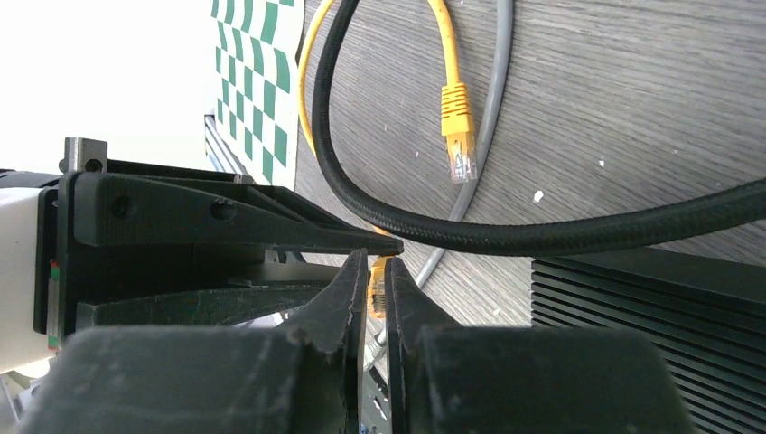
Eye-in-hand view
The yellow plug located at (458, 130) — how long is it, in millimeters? 44 millimeters, roughly.
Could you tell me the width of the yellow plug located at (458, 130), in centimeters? Somewhere near 1.4 centimeters.
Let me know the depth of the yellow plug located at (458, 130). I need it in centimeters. Roughly 17.6 centimeters.
